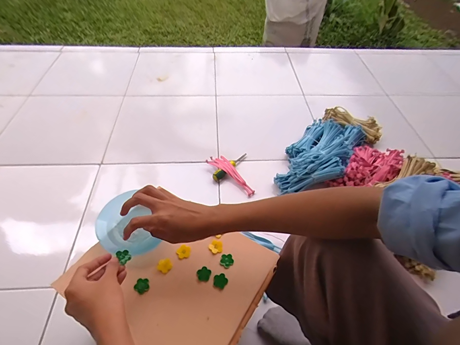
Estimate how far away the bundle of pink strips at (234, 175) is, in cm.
87.1
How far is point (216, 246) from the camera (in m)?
0.47
